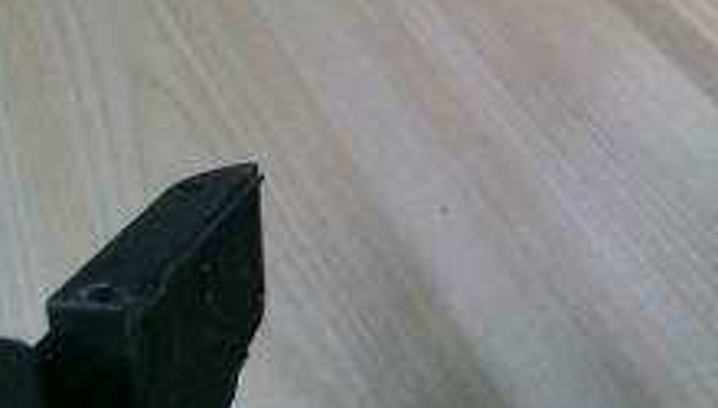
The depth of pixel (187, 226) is eight centimetres.
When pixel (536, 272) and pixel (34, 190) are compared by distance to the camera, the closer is pixel (536, 272).
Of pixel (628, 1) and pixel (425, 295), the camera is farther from pixel (628, 1).
